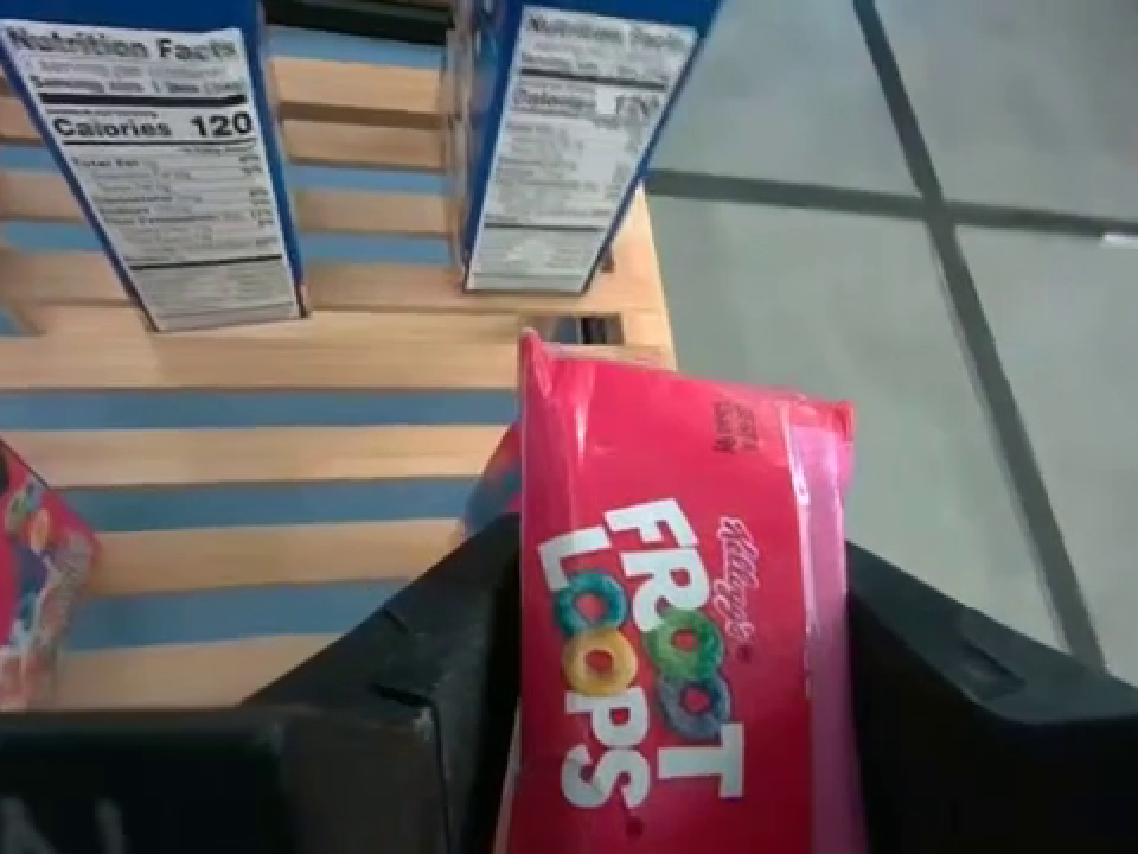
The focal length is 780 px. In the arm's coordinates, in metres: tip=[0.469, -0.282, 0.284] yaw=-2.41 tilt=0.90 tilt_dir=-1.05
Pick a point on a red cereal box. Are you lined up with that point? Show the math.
Red cereal box: pixel (681, 641)
Where the gripper would land if it went straight down: (666, 555)
Offset right in the image ≈ -0.008 m
Offset up in the image ≈ -0.020 m
Image right, in the arm's axes = (cos(yaw), sin(yaw)) = (cos(-2.41), sin(-2.41)) = (-0.744, -0.668)
Image up, in the arm's axes = (-sin(yaw), cos(yaw)) = (0.668, -0.744)
Move = offset right × image right + offset up × image up = -0.008 × (-0.744, -0.668) + (-0.020) × (0.668, -0.744) = (-0.007, 0.020) m
New position = tip + move = (0.469, -0.282) + (-0.007, 0.020) = (0.462, -0.262) m
Length of the move = √((-0.007)² + 0.020²) = 0.021 m
Lined up (within 0.02 m)? 0.021 ≥ 0.02, so no
